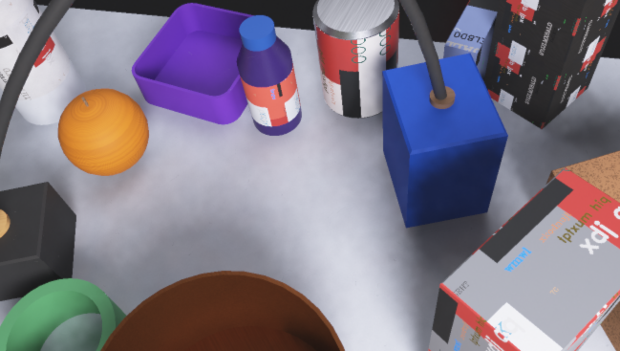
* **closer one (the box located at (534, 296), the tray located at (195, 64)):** the box
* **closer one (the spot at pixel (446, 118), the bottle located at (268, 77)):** the spot at pixel (446, 118)
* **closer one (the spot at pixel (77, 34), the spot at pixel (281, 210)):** the spot at pixel (281, 210)
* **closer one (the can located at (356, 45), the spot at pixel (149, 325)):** the spot at pixel (149, 325)
